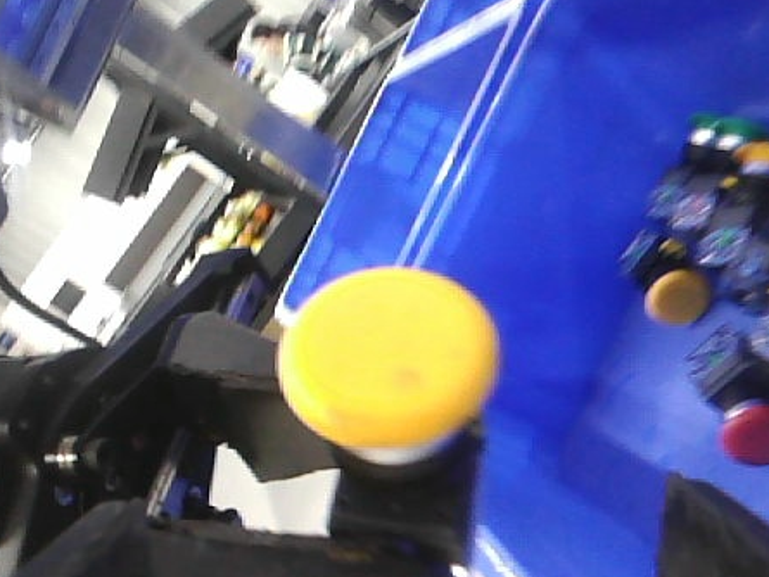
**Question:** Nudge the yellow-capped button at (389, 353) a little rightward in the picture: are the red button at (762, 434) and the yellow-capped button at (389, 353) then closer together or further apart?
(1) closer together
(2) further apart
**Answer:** (1) closer together

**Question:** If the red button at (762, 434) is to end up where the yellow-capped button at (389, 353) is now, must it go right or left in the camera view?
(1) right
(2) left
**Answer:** (2) left

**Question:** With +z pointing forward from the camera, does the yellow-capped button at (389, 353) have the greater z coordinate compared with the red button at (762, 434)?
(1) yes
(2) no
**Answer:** (2) no

